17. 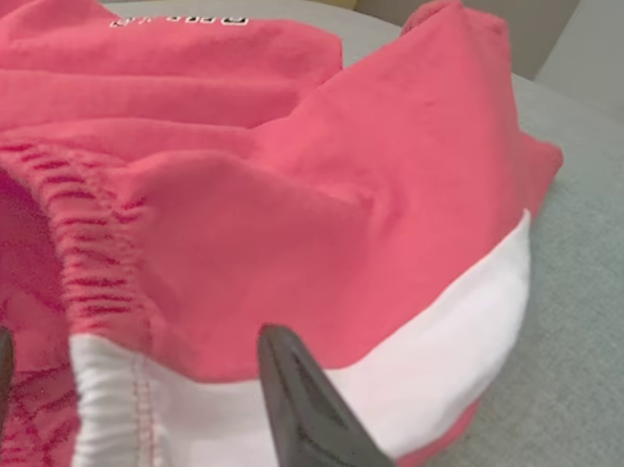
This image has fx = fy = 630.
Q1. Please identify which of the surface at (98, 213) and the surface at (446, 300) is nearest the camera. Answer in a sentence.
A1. That would be the surface at (98, 213).

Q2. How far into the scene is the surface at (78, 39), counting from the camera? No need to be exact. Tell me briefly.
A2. Roughly 219 mm.

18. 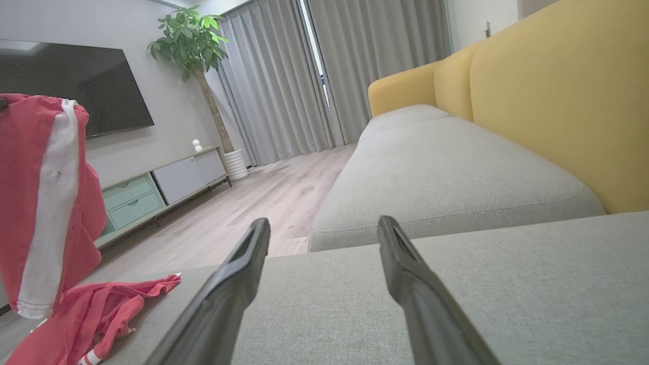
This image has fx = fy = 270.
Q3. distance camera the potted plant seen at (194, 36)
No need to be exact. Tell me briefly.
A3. 2835 mm or so.

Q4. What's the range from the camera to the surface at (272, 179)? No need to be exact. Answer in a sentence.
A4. That's 2828 mm.

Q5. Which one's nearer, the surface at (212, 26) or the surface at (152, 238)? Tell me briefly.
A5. Looks like the surface at (152, 238).

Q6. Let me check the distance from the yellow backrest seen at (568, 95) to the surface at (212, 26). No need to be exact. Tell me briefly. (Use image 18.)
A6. Around 3537 mm, point to point.

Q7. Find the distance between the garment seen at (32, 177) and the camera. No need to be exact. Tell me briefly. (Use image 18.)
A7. Maybe 295 mm.

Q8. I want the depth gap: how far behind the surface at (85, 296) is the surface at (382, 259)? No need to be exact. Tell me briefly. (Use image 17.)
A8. Around 102 mm deeper.

